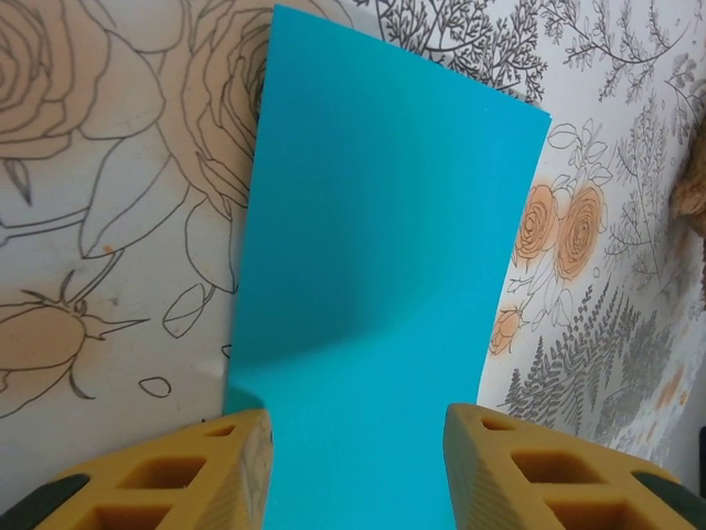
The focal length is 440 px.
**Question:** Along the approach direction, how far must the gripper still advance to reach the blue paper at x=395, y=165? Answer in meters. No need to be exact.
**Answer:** It's 0.03 meters.

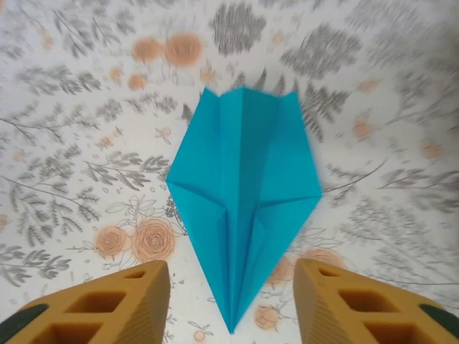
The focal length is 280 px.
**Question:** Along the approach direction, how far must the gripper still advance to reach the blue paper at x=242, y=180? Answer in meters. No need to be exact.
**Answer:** It's 0.13 meters.

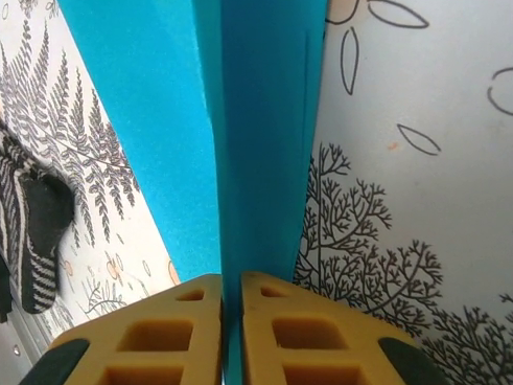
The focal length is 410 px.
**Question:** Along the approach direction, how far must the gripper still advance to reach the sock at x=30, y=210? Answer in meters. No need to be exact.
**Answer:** It's 0.09 meters.

